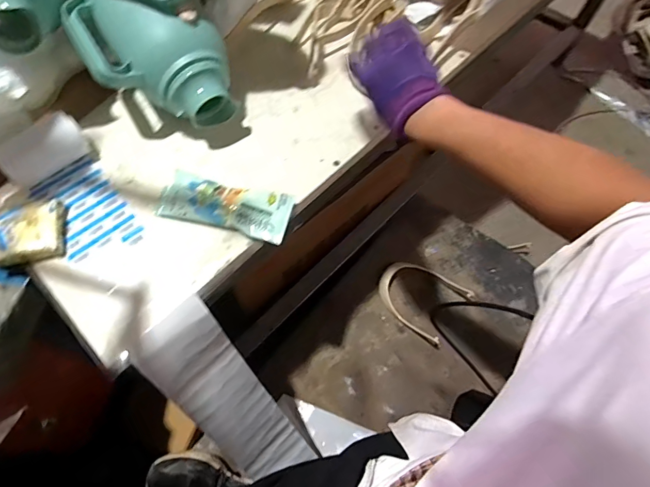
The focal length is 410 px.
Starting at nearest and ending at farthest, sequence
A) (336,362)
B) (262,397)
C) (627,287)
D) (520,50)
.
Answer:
(627,287)
(262,397)
(336,362)
(520,50)

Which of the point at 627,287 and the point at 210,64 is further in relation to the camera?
the point at 210,64

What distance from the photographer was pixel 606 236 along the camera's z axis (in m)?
0.344

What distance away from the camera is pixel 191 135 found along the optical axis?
2.091 ft

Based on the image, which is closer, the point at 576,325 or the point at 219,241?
the point at 576,325

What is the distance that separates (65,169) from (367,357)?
28.84 inches

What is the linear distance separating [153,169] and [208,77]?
0.526ft

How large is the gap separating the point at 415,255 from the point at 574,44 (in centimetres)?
113.7

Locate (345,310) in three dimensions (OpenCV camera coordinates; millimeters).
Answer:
(48, 170, 1032)

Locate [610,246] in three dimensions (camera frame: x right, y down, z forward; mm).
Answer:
(210, 3, 324)

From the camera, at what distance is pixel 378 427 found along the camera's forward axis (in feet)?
2.946

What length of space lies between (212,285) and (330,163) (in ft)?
0.830

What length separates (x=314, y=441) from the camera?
873 millimetres

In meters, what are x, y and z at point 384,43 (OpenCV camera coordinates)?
(0.070, -0.242, 0.502)

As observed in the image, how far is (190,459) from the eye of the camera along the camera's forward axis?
0.769 meters

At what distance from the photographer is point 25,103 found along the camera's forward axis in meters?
0.617

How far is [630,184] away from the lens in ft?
1.272

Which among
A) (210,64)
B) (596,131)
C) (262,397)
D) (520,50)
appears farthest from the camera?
(520,50)

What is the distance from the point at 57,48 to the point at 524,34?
5.243 feet

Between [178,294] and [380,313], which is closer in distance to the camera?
[178,294]

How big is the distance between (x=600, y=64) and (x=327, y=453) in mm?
1643

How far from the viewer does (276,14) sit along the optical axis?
0.775 m

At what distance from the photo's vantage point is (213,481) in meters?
0.737
